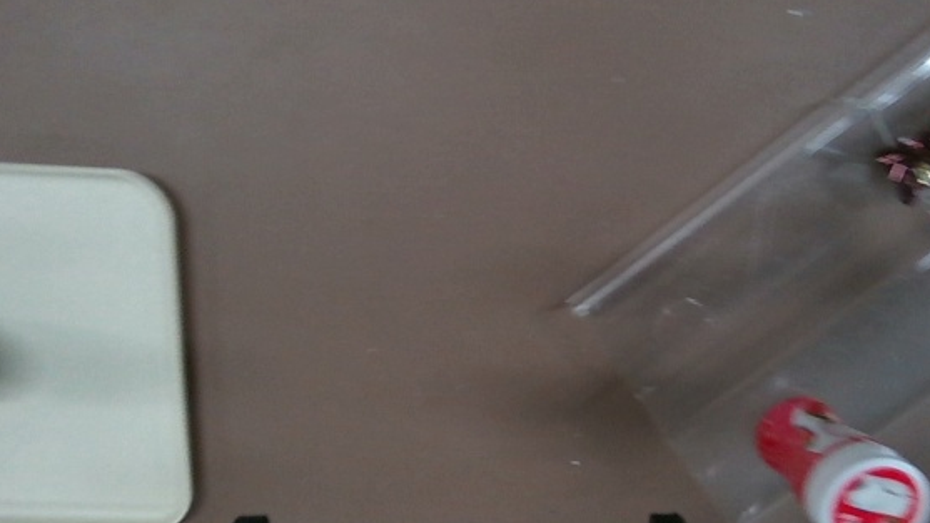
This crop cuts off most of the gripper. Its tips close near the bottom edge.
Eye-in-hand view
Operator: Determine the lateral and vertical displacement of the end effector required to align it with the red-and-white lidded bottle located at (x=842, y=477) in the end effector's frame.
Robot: 17.2 centimetres right, 5.2 centimetres down
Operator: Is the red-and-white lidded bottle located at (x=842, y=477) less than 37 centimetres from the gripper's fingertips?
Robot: Yes
